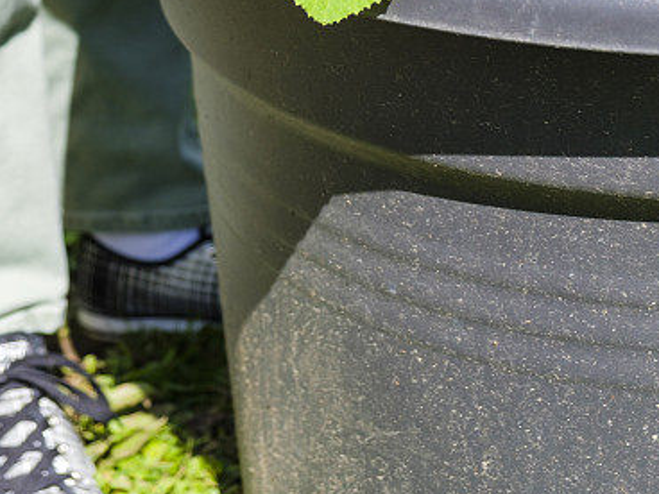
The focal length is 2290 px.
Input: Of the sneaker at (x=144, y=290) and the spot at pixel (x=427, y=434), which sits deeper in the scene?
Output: the sneaker at (x=144, y=290)
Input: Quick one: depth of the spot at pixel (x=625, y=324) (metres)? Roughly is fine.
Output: 1.2 m
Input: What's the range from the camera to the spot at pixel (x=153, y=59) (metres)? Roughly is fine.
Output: 1.7 m
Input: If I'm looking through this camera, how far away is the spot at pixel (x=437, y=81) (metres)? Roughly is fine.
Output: 1.1 m
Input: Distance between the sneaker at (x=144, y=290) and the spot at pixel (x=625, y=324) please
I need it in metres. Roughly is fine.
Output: 0.6 m
